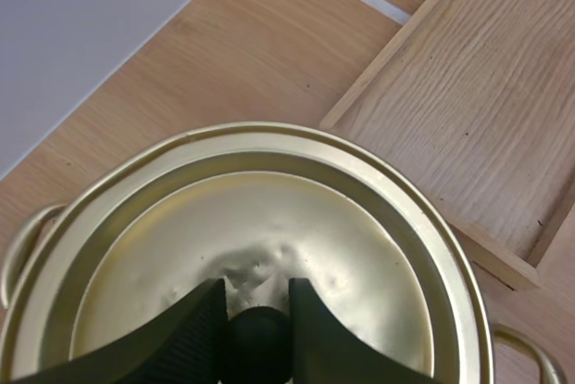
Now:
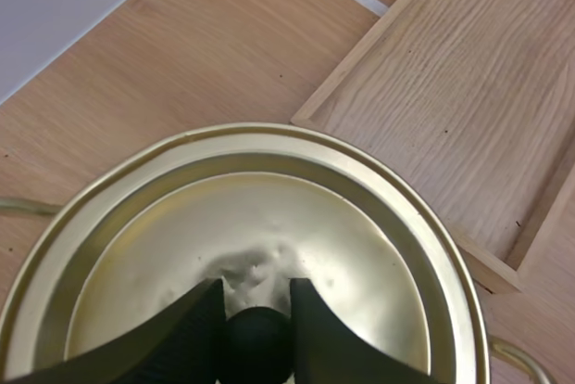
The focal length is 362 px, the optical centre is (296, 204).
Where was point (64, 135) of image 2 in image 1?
[115, 145]
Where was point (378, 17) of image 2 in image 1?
[400, 25]
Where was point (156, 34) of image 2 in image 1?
[194, 51]
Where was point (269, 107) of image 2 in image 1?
[297, 114]
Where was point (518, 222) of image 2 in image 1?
[540, 221]
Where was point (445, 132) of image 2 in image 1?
[466, 134]
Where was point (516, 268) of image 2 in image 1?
[535, 266]
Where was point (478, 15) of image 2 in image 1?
[500, 19]
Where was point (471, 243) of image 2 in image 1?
[491, 241]
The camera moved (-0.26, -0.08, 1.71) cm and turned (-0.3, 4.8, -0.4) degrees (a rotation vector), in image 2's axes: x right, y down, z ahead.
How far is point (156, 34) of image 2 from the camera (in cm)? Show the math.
In image 1: (194, 51)
Lens distortion: small
Corrected for the turn = (194, 51) rotated by (0.3, -4.8, 0.4) degrees = (161, 44)
Parallax in y = 44 - 34 = 10 px
Pixels from centre = 44 - 204 = -160 px
Depth = (focal length · move down - pixels from centre · move ahead) / parallax = (362 · (-0.08) - (-160) · 1.71) / 10 = (-28.96 - (-273.6)) / 10 = 244.64 / 10 = 24.5 cm
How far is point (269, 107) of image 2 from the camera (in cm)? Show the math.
In image 1: (297, 114)
Lens distortion: small
Corrected for the turn = (297, 114) rotated by (0.3, -4.8, 0.4) degrees = (267, 112)
Parallax in y = 112 - 107 = 5 px, too small to triangulate
Depth by eye ≈ 23.4 cm
